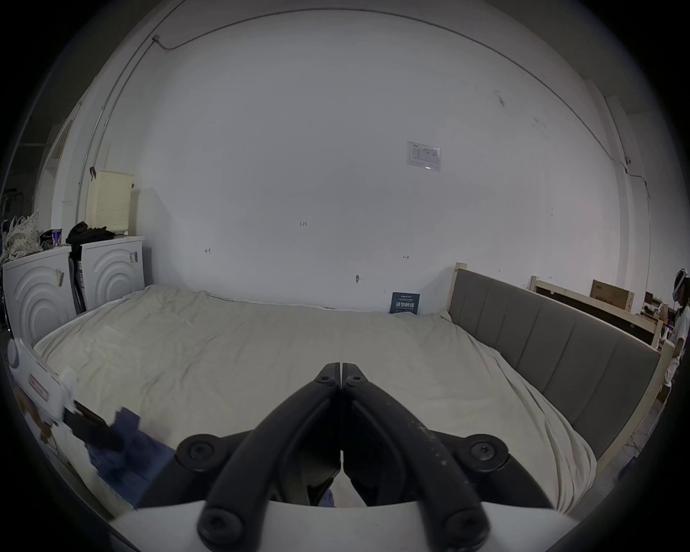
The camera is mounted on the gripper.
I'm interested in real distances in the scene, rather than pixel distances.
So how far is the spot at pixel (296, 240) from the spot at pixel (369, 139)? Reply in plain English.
Best guess: 738 millimetres.
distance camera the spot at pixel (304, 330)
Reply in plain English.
The depth is 833 millimetres.
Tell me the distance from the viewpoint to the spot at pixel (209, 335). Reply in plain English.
About 642 millimetres.
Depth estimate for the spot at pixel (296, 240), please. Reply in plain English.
Roughly 1126 millimetres.
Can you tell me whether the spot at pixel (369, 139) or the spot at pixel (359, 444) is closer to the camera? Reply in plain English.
The spot at pixel (359, 444), I think.
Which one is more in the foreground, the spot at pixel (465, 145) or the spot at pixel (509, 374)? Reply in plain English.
Should be the spot at pixel (509, 374).
